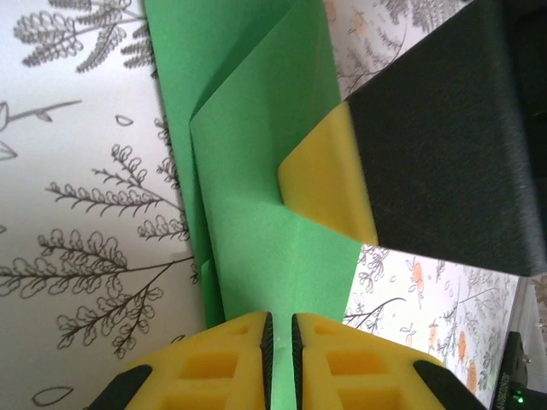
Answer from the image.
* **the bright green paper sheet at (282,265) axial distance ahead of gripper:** 0.9 inches
